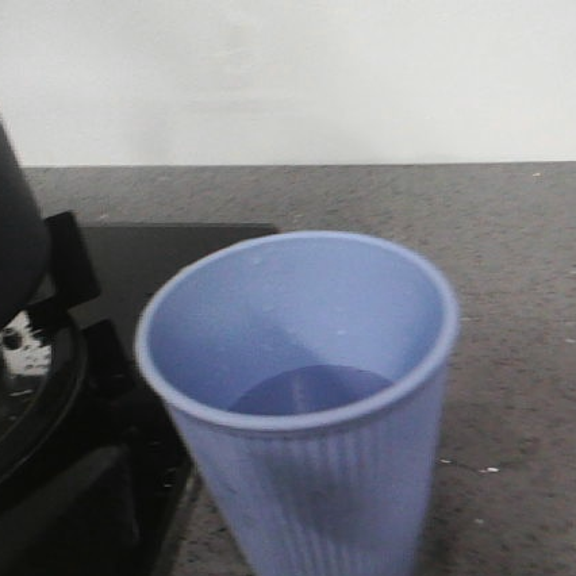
the pale blue ribbed cup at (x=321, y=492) distance (gripper tips): 5 centimetres.
